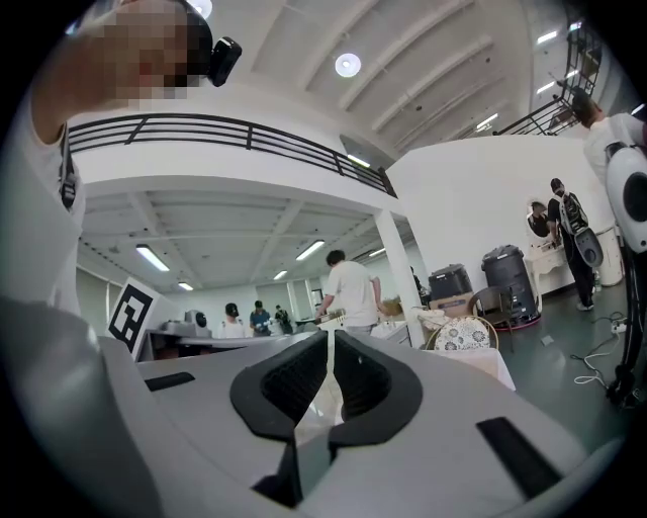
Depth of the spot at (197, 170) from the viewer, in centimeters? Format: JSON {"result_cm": 95.8}
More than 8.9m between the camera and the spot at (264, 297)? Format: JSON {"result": false}
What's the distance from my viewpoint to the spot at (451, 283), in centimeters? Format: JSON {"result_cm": 178.9}
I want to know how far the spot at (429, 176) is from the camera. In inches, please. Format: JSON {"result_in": 98.1}
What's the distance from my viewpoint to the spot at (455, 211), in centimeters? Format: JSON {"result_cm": 218.9}
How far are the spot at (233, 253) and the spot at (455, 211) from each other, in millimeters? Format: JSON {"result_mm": 4530}
